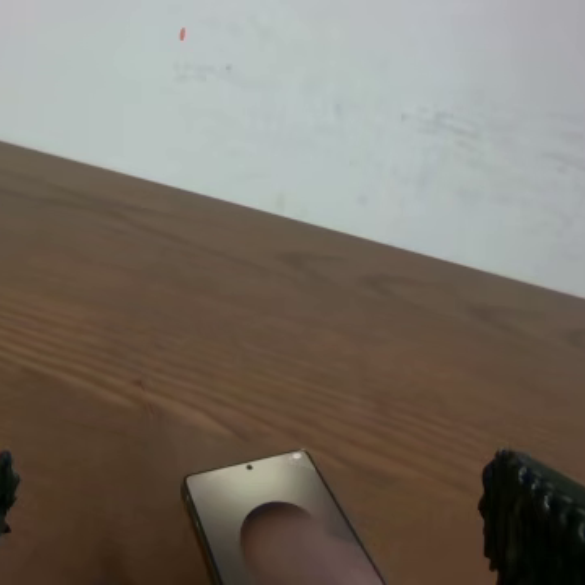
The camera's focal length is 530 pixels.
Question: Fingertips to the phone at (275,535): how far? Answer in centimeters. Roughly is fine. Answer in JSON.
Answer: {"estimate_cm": 19}

